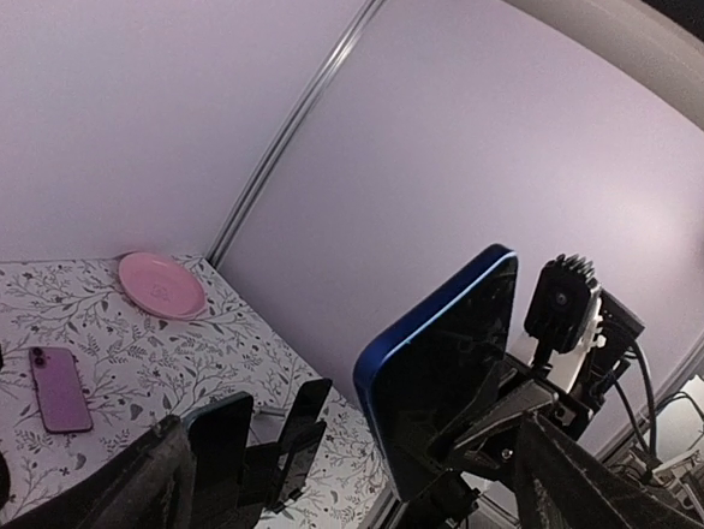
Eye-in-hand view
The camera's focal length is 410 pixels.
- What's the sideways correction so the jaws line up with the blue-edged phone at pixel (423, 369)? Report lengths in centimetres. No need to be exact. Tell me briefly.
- Taken left-right from the claw, the blue-edged phone at pixel (423, 369) is located 2 centimetres right.
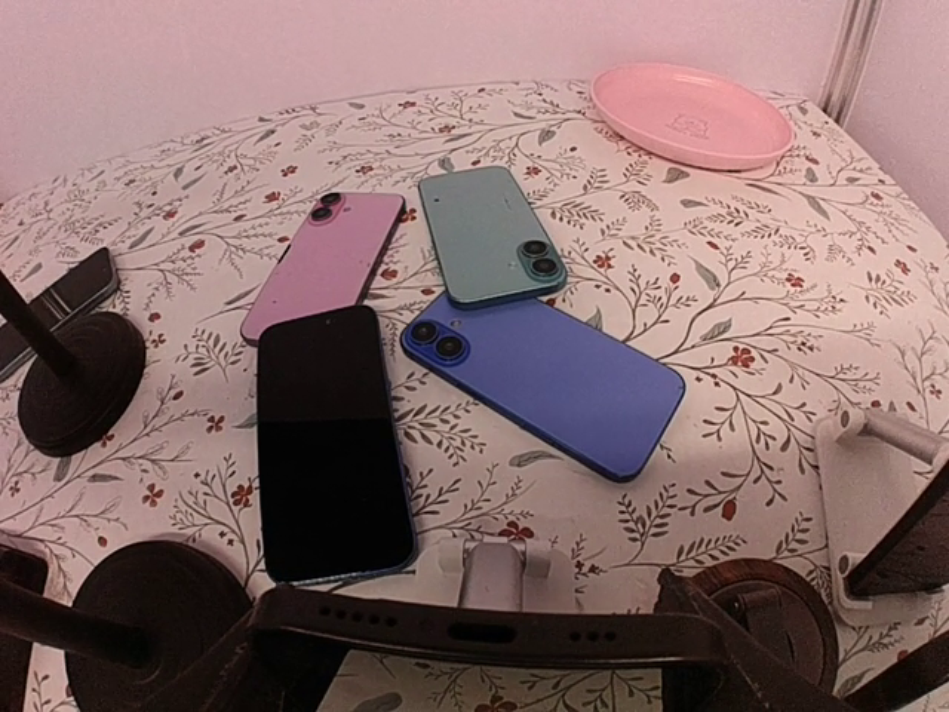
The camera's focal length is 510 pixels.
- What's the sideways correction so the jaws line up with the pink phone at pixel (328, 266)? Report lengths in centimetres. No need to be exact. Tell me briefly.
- Taken left-right from the claw, the pink phone at pixel (328, 266) is located 9 centimetres left.
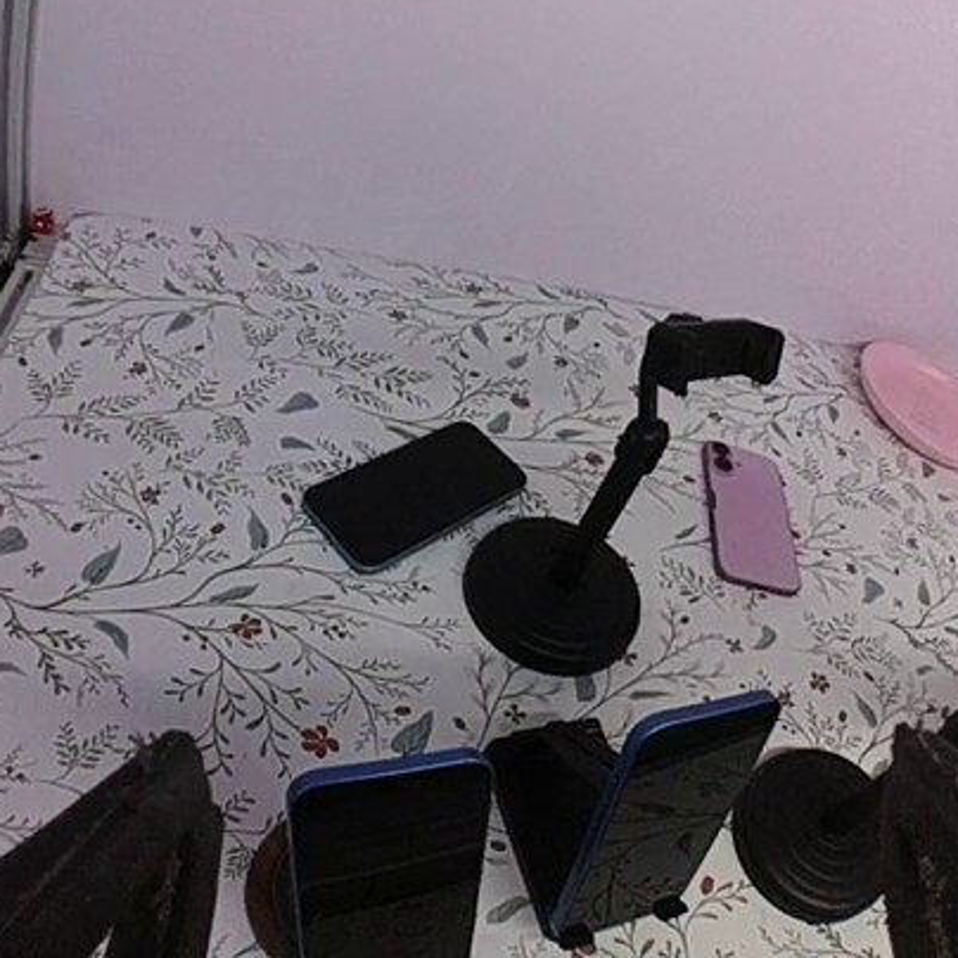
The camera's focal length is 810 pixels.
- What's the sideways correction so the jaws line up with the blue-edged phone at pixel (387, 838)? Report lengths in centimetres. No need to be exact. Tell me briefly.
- Taken left-right from the claw, the blue-edged phone at pixel (387, 838) is located 5 centimetres left.
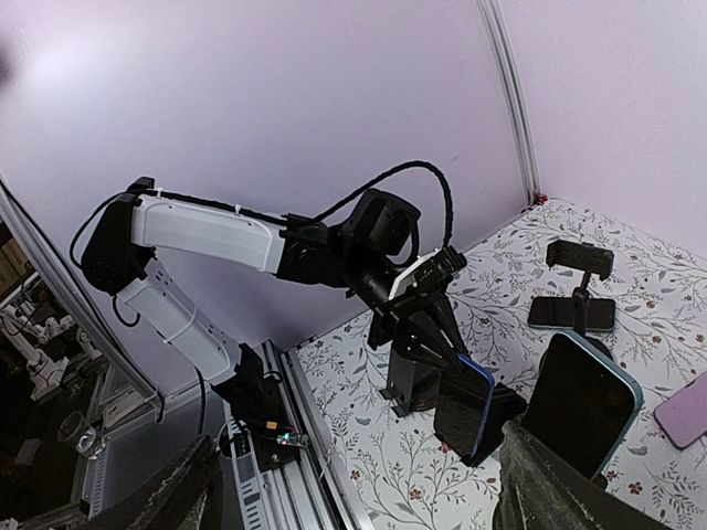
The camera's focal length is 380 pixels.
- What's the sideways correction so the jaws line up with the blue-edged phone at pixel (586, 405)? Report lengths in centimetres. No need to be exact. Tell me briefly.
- Taken left-right from the claw, the blue-edged phone at pixel (586, 405) is located 13 centimetres right.
